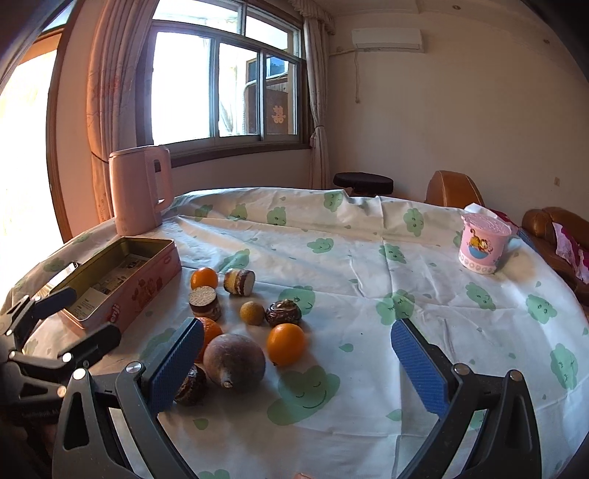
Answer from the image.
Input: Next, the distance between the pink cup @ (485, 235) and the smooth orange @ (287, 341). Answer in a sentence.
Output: It's about 34.0 centimetres.
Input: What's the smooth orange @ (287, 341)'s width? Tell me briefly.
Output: 3.4 centimetres wide.
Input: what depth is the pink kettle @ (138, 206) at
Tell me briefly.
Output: 44.0 centimetres or so.
